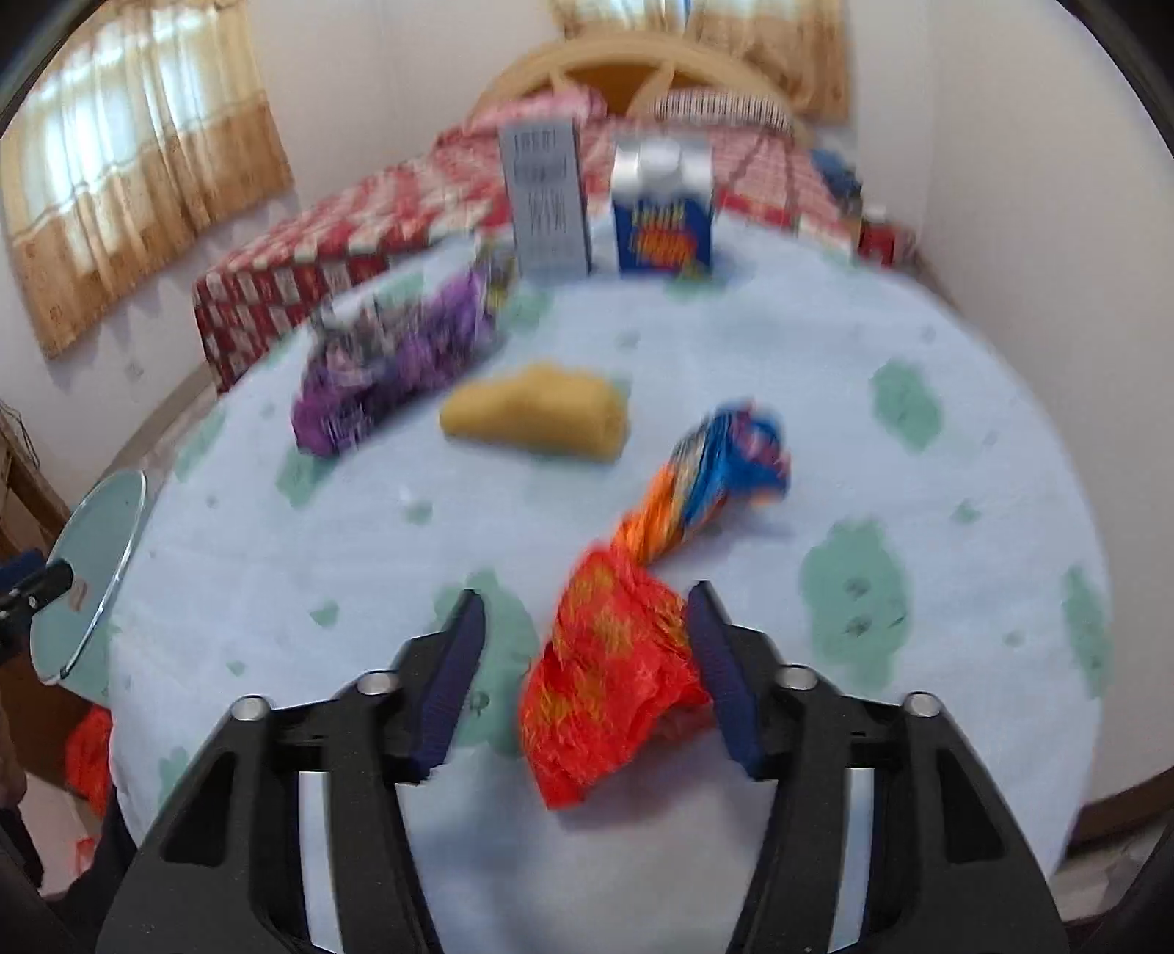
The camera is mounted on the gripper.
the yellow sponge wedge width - 4.0 centimetres
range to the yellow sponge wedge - 18.7 centimetres
